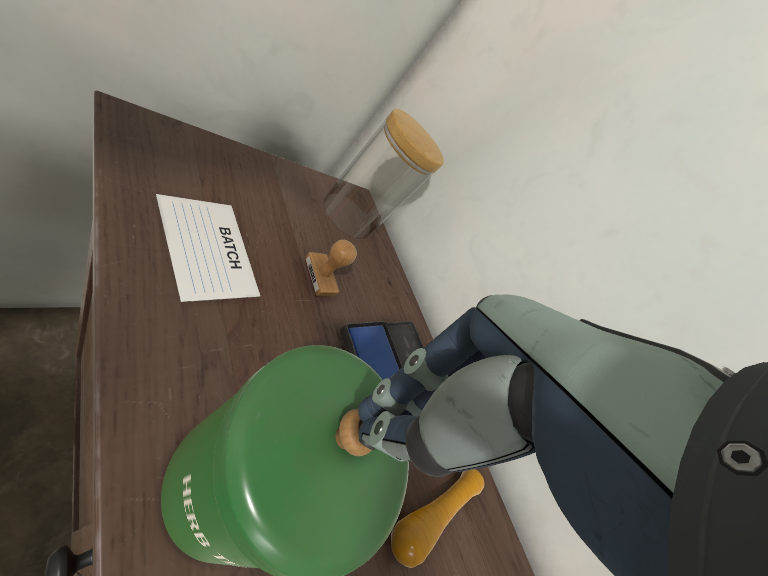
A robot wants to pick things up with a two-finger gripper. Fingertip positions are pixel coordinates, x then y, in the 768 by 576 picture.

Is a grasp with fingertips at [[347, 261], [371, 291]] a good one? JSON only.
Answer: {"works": false, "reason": "finger_hits_object"}

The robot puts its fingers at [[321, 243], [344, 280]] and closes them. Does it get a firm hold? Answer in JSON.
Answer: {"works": true}

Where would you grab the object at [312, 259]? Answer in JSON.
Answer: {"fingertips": [[326, 238], [345, 285]]}

